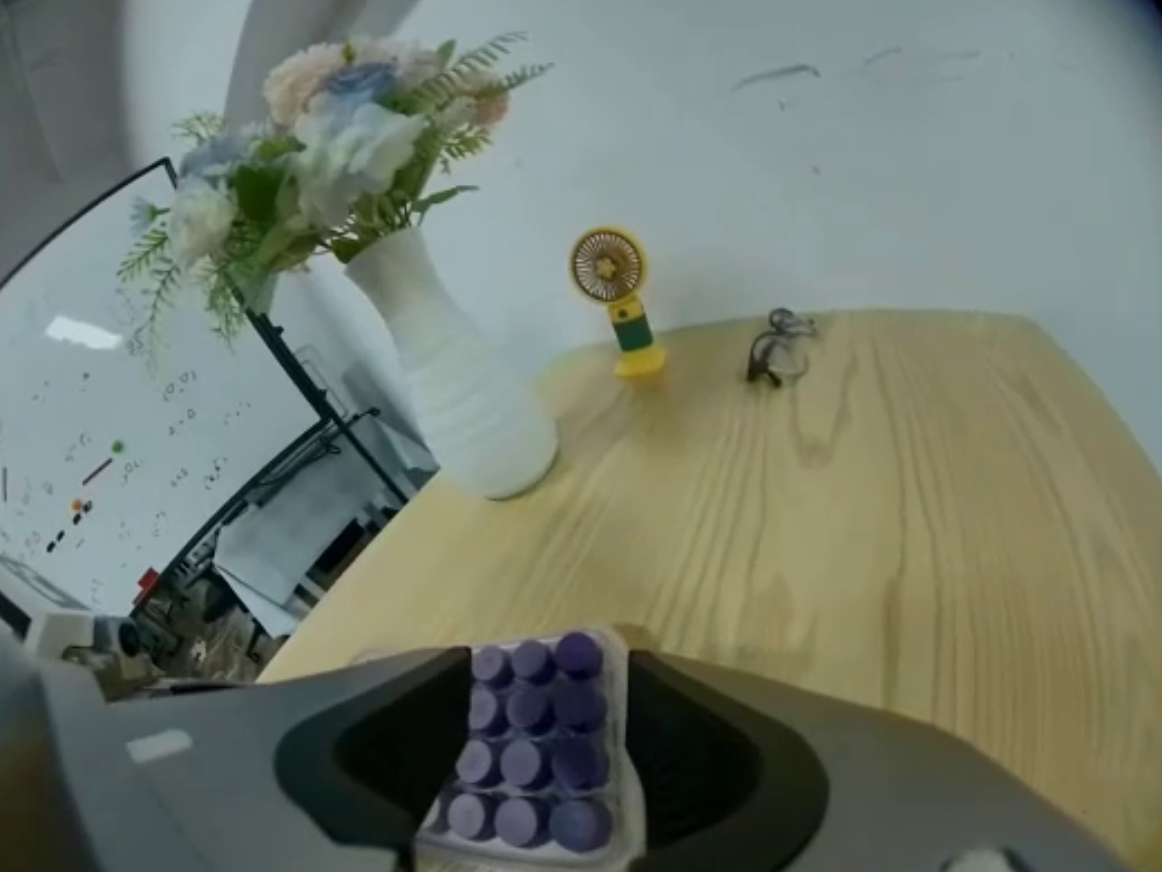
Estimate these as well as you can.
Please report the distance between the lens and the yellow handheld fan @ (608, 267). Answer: 28.4cm
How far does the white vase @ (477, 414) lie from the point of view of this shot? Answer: 21.6cm
